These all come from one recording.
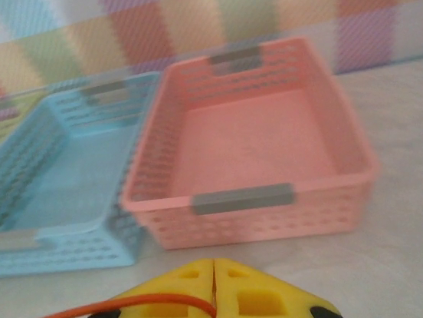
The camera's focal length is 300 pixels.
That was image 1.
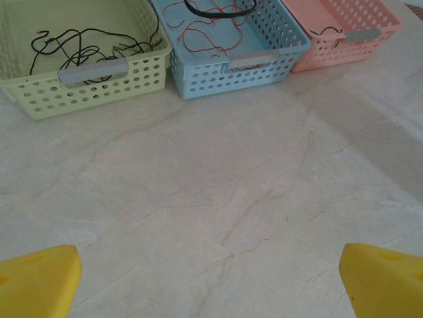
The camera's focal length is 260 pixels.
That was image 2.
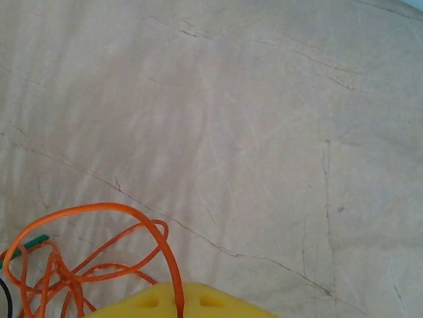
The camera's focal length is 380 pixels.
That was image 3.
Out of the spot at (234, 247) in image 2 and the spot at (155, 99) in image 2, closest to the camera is the spot at (234, 247) in image 2.
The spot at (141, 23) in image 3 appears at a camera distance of 186mm.
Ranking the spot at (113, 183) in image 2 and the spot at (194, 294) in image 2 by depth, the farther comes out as the spot at (113, 183) in image 2.
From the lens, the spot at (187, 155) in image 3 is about 168mm away.
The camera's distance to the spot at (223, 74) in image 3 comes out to 172mm.
